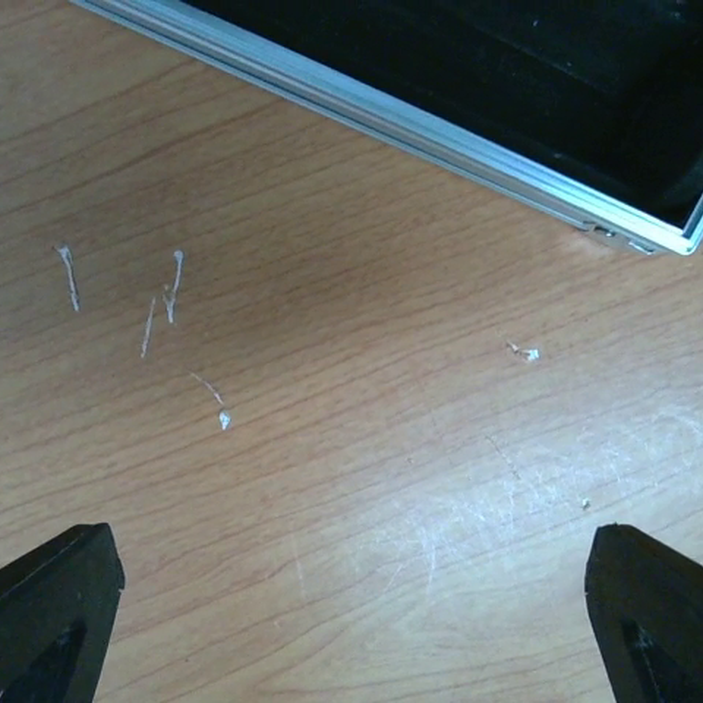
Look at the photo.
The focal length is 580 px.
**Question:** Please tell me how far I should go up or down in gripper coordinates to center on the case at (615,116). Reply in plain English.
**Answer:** Move the gripper 0.065m up.

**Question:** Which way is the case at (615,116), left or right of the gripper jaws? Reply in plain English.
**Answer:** Hmm, right.

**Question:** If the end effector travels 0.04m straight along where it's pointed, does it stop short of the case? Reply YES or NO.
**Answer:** YES

